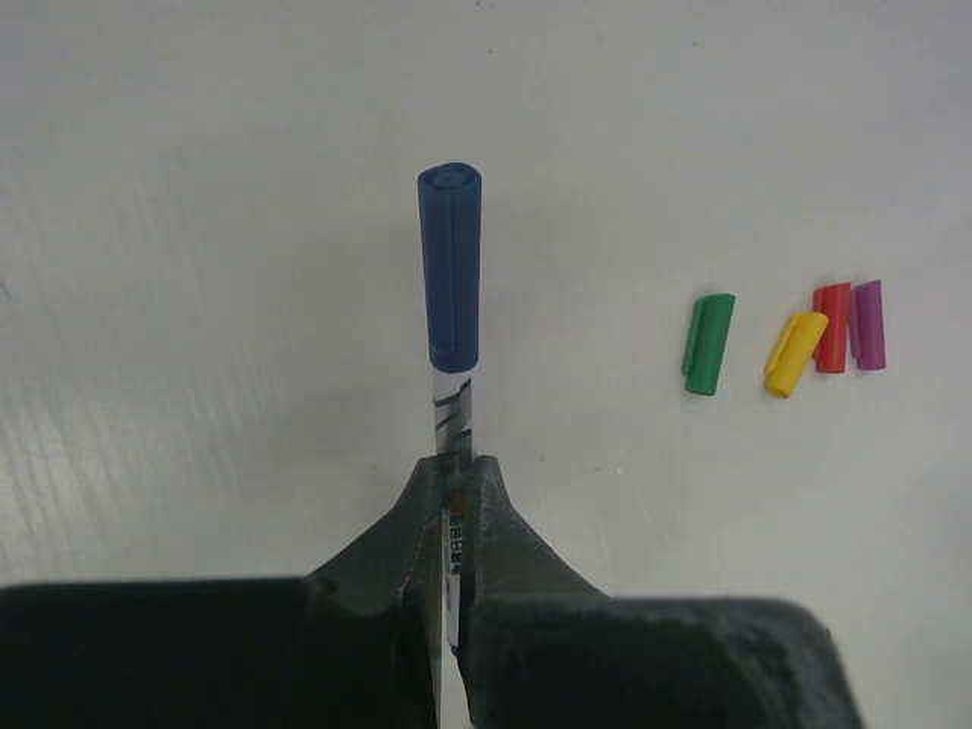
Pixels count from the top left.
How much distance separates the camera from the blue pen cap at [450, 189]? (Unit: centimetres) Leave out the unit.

11

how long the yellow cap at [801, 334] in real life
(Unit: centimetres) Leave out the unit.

4

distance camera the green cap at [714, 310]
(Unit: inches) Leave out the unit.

9

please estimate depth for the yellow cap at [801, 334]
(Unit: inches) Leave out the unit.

10

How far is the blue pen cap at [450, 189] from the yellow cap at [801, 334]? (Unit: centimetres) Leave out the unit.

21

